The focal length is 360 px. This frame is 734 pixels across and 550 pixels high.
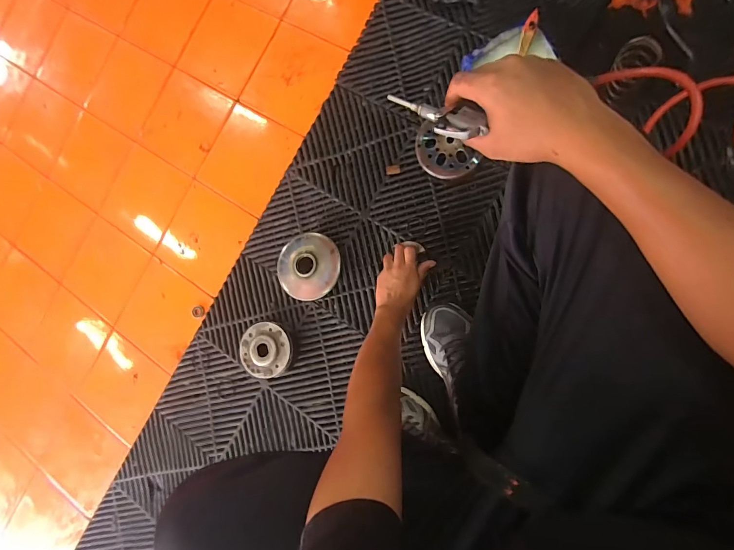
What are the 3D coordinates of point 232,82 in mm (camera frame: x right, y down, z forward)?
(-293, -425, 838)

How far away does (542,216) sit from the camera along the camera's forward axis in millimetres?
331

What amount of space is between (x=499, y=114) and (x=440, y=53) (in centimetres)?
51.1

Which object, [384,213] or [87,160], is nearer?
[384,213]

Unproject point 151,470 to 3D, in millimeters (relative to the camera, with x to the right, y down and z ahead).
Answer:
(-480, 440, 819)

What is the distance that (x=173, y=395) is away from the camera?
814 mm

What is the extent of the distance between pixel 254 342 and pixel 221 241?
9.50 inches

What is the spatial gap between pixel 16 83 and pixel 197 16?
1.860ft

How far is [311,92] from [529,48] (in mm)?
427

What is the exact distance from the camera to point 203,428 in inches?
30.61

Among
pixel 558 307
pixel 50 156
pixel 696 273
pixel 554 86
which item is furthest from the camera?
pixel 50 156

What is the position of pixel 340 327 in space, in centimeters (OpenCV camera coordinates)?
(-5.0, 10.7, 72.0)

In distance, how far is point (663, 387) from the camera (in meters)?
0.283

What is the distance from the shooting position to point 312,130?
769 mm

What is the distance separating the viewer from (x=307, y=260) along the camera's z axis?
0.707 m

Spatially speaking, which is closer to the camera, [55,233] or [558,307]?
[558,307]

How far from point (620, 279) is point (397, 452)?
0.861ft

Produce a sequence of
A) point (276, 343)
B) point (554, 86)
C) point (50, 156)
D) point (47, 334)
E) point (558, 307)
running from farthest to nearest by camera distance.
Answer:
point (50, 156) → point (47, 334) → point (276, 343) → point (558, 307) → point (554, 86)

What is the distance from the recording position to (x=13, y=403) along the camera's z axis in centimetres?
90.0

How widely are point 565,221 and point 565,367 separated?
0.138 m

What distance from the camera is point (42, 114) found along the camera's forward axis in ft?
3.231

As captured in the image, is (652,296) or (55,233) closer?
(652,296)

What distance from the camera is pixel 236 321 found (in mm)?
779
